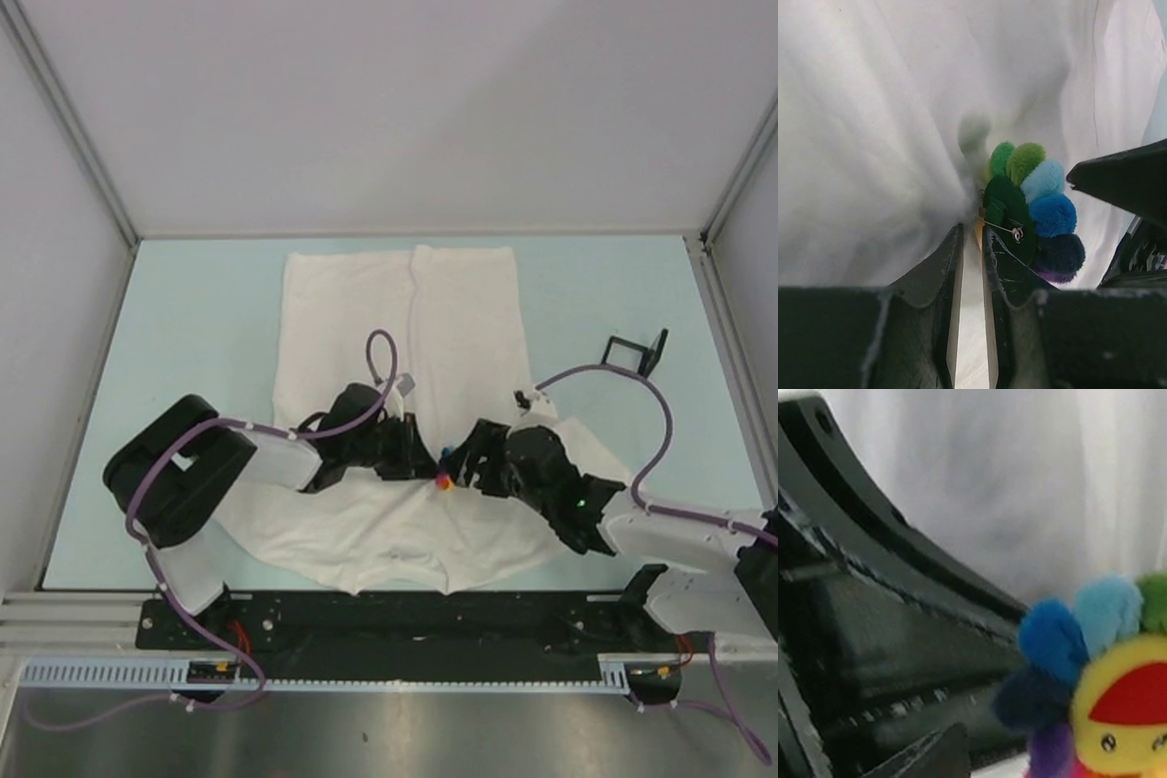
Q1. dist the brooch at pixel (x=1142, y=701) to point (x=1120, y=547)? (in millimeters) Roughly is fine. Format: JSON
A1. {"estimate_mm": 66}

Q2. dist point (x=892, y=406) to point (x=1090, y=610)? (in millimeters) Roughly is fine. Format: JSON
A2. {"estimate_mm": 174}

Q3. dist point (x=895, y=759) to point (x=959, y=501)? (in millimeters) Roughly is fine. Format: JSON
A3. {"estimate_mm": 156}

Q4. dist point (x=1081, y=463) to point (x=1166, y=518)? (in millimeters) Roughly is fine. Format: JSON
A4. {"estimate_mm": 39}

